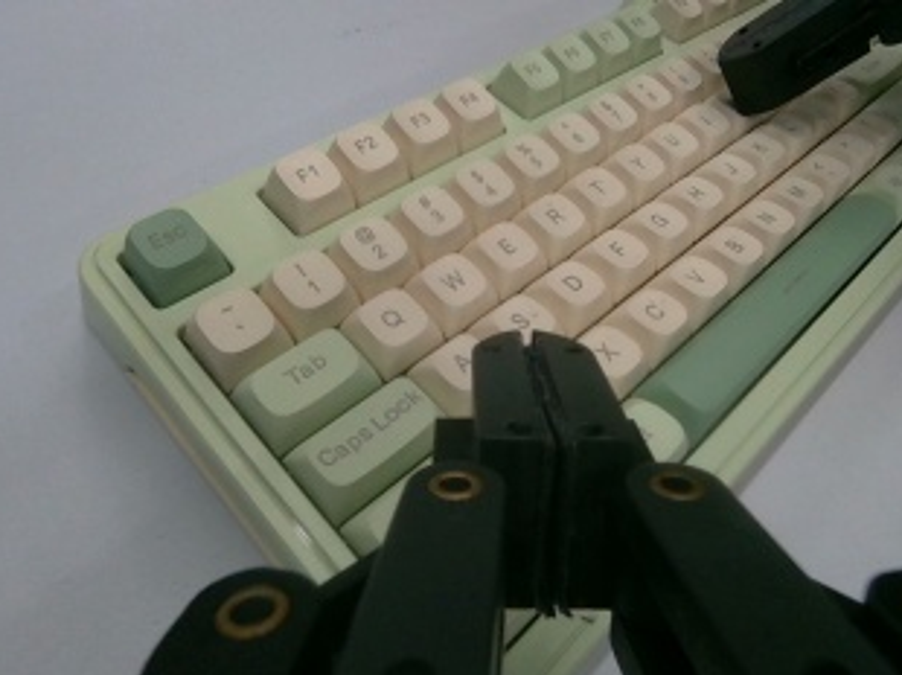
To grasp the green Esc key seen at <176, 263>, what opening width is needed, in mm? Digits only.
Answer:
19
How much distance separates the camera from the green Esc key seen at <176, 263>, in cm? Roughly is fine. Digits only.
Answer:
14
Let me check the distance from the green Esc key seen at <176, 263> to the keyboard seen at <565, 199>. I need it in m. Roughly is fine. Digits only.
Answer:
0.10
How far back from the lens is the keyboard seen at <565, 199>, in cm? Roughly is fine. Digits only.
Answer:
17
